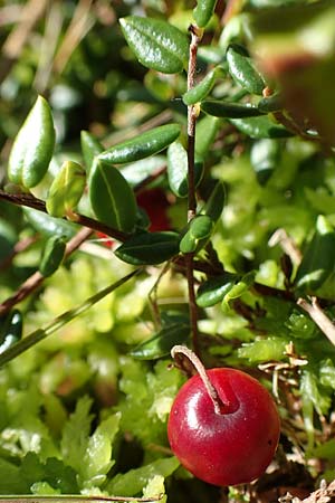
(1) Measure how far the cranberry @ x=225, y=428 and the green leaf @ x=32, y=146 are from each other.
A: 0.035 m
B: 0.012 m
C: 0.058 m
D: 0.021 m
Solution: A
(2) What's the depth to the green leaf @ x=32, y=146?
A: 0.194 m
B: 0.319 m
C: 0.071 m
D: 0.118 m
Solution: D
(3) How far does the cranberry @ x=225, y=428 lie from the point of view of this shot?
A: 0.045 m
B: 0.104 m
C: 0.068 m
Solution: B
(4) Depth to the point at x=13, y=370, please.
A: 0.144 m
B: 0.073 m
C: 0.284 m
Solution: A
